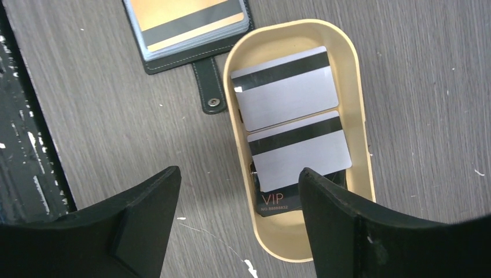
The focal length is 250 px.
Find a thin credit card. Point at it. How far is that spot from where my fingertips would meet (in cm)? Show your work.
Where the fingertips would meet: pixel (237, 172), depth ~ 14.9 cm
Thin credit card: pixel (302, 144), depth ~ 22.2 cm
Ahead = object depth - fingertip depth = 22.2 - 14.9 = 7.3 cm
Right of the fingertips ~ 5.6 cm
Down from the fingertips ~ -1.6 cm
Distance = sqrt(ahead**2 + right**2 + down**2) = sqrt(7.3**2 + 5.6**2 + (-1.6)**2) = 9.3 cm
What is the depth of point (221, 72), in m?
0.224
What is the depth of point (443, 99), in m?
0.233
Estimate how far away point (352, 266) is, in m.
0.078
